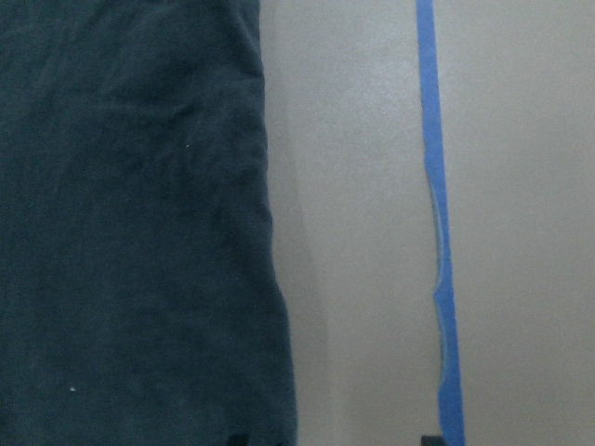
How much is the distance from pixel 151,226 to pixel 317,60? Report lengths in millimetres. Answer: 129 millimetres.
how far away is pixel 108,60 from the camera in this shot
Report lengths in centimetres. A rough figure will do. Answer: 25 centimetres.
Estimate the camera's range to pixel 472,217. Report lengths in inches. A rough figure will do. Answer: 8 inches.
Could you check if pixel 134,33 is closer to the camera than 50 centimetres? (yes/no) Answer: Yes.
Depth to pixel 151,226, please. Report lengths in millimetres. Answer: 208 millimetres.
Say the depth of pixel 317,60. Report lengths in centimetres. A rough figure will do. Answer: 24 centimetres.
